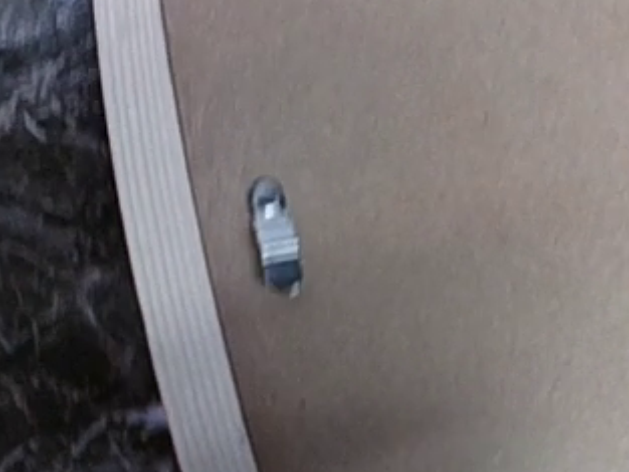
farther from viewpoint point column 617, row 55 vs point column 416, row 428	Point column 617, row 55.
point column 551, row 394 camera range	5.8 inches.
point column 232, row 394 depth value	5.3 inches.
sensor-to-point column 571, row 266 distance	6.1 inches.
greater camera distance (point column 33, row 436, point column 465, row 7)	Point column 465, row 7.
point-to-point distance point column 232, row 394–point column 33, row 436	1.8 inches.
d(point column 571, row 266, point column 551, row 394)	1.2 inches.
